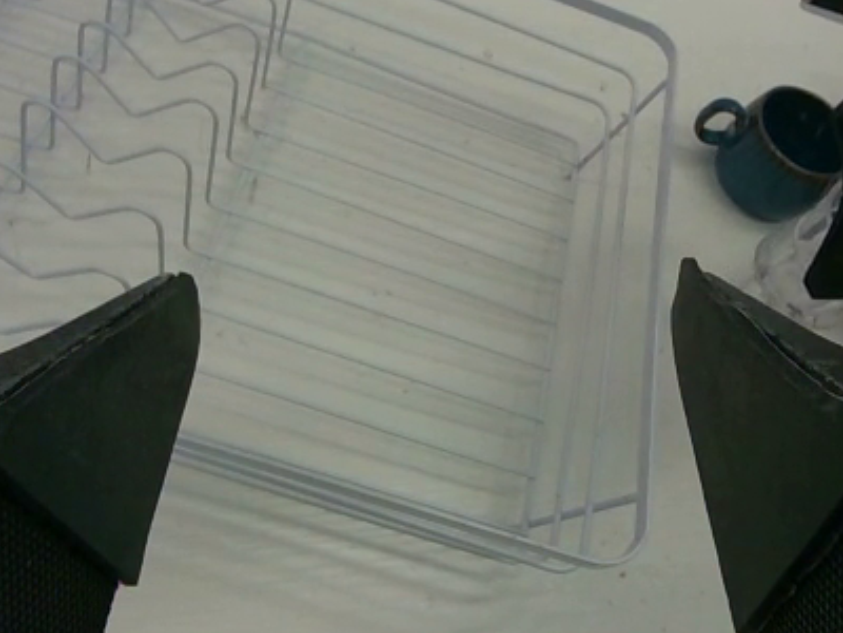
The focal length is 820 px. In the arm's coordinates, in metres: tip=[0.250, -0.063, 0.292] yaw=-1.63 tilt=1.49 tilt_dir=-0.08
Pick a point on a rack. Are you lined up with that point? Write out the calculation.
Rack: pixel (114, 70)
Going straight down, the gripper lands at: (280, 618)
Gap right in the image ≈ -0.140 m
Gap up in the image ≈ 0.291 m
Image right, in the arm's axes = (cos(yaw), sin(yaw)) = (cos(-1.63), sin(-1.63)) = (-0.059, -0.998)
Image up, in the arm's axes = (-sin(yaw), cos(yaw)) = (0.998, -0.059)
Move = gap right * image right + gap up * image up = -0.140 * (-0.059, -0.998) + 0.291 * (0.998, -0.059) = (0.299, 0.123) m
Goal = tip + move = (0.250, -0.063) + (0.299, 0.123) = (0.549, 0.060) m
Length of the move = sqrt(0.299^2 + 0.123^2) = 0.323 m
Lined up (within 0.02 m)? 0.323 >= 0.02, so no
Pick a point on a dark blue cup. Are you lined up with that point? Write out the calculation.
Dark blue cup: pixel (780, 161)
Going straight down, the gripper lands at: (280, 618)
Gap right in the image ≈ 0.277 m
Gap up in the image ≈ 0.269 m
Image right, in the arm's axes = (cos(yaw), sin(yaw)) = (cos(-1.63), sin(-1.63)) = (-0.059, -0.998)
Image up, in the arm's axes = (-sin(yaw), cos(yaw)) = (0.998, -0.059)
Move = gap right * image right + gap up * image up = 0.277 * (-0.059, -0.998) + 0.269 * (0.998, -0.059) = (0.252, -0.292) m
Goal = tip + move = (0.250, -0.063) + (0.252, -0.292) = (0.502, -0.355) m
Length of the move = sqrt(0.252^2 + (-0.292)^2) = 0.386 m
Lined up (within 0.02 m)? 0.386 >= 0.02, so no
